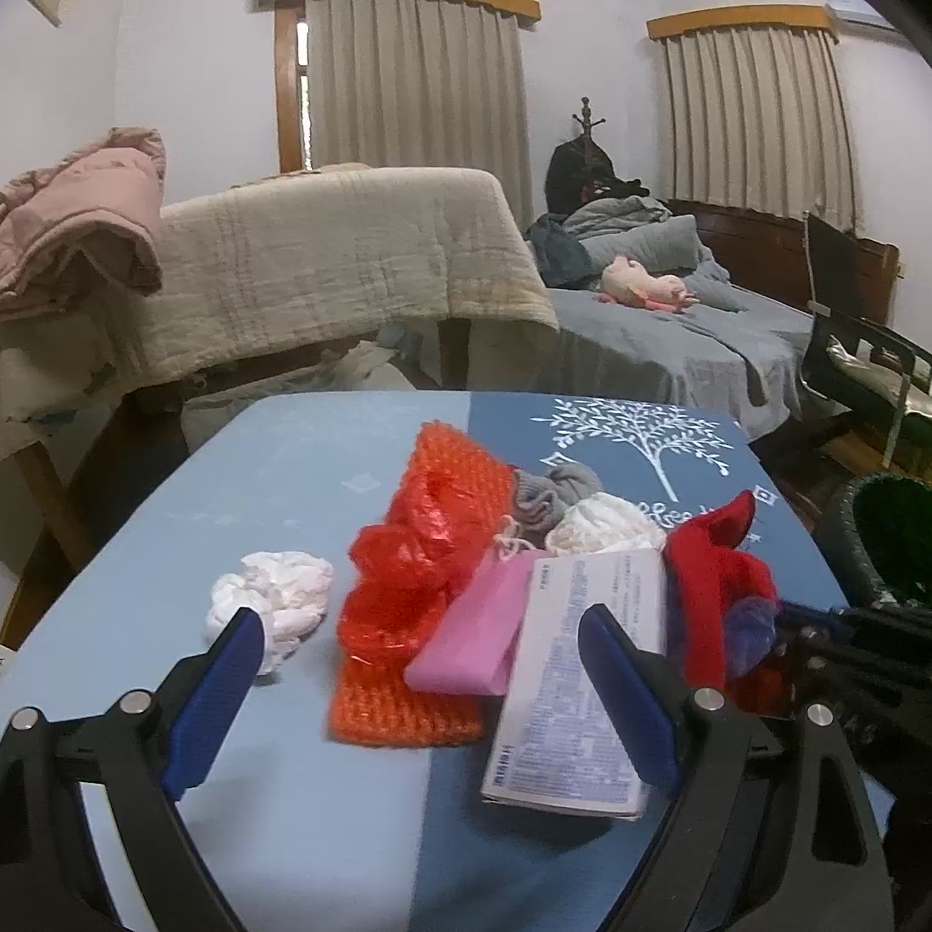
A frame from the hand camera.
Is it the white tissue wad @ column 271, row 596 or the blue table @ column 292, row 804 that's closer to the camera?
Out of the white tissue wad @ column 271, row 596 and the blue table @ column 292, row 804, closest to the camera is the blue table.
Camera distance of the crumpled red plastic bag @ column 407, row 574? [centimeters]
From the viewpoint of this photo, the crumpled red plastic bag @ column 407, row 574 is 17.7 centimeters away.
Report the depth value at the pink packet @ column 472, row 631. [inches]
The range from the camera to the pink packet @ column 472, row 631 is 6.7 inches.
